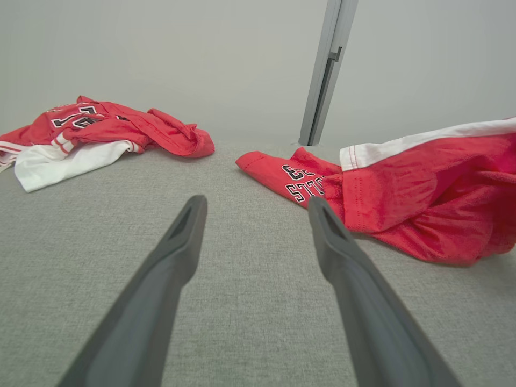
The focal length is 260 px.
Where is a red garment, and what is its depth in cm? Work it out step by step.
Position in the image: (87, 121)
Opposite edges: (11, 131), (195, 124)
Size in the image = √((195 − 11)² + (131 − 124)²) = 184 px
True size ≈ 26.2 cm
Depth = focal length × true size ÷ size in the image = 260 × 26.2 ÷ 184 = 37.0 cm
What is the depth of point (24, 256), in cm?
21.1
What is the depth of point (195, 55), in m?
0.623
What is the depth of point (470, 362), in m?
0.178
